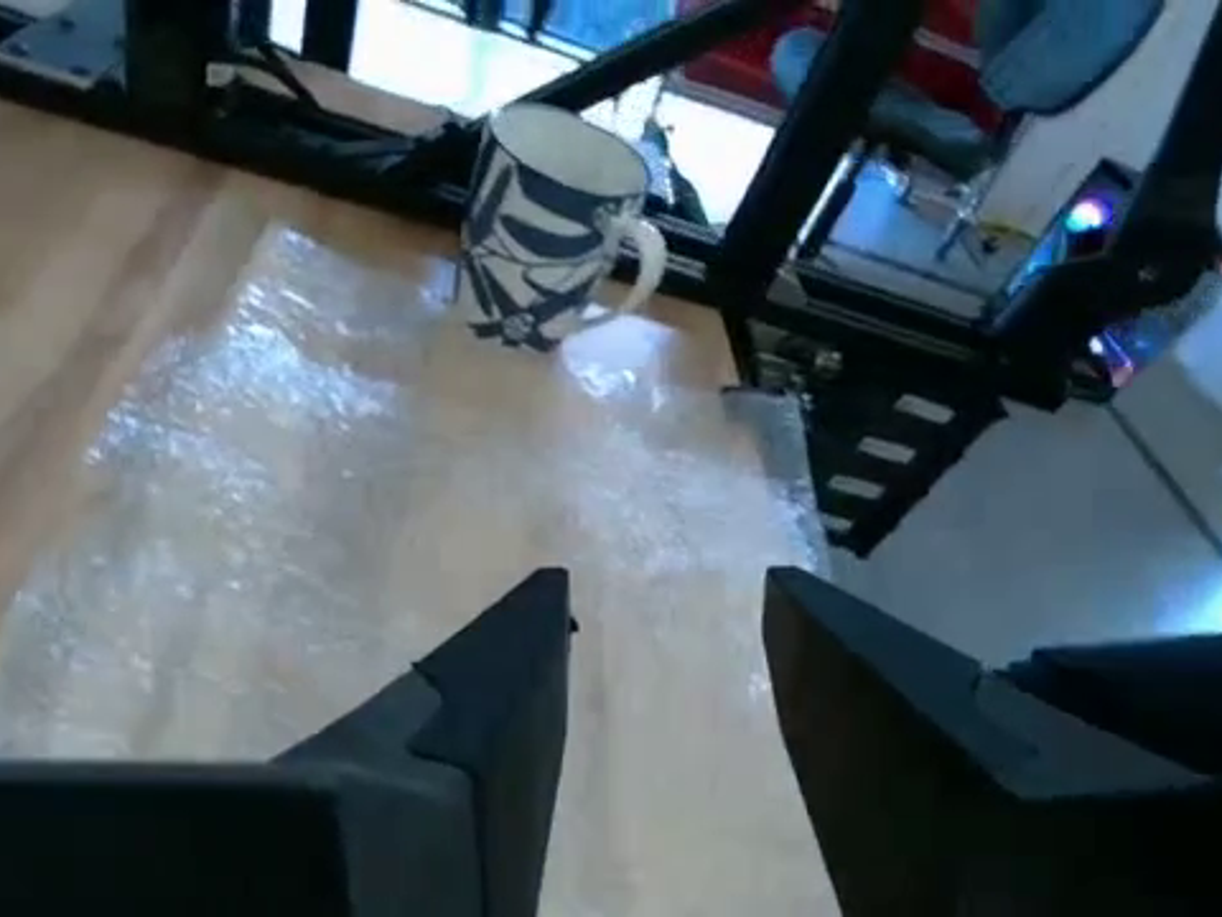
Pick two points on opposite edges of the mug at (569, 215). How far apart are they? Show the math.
Actual size ≈ 11.4 cm
Edges: (548, 349), (584, 121)
Apparent size = √((584 - 548)² + (349 - 121)²) = 231 px
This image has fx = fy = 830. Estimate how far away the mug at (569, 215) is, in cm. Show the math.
Distance = focal length × actual size / apparent size = 830 × 11.4 / 231 = 41.0 cm
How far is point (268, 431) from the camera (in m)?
0.342
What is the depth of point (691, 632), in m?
0.343
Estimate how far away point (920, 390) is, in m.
0.610
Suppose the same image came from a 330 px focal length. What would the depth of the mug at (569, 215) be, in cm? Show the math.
Distance = focal length × actual size / apparent size = 330 × 11.4 / 231 = 16.3 cm
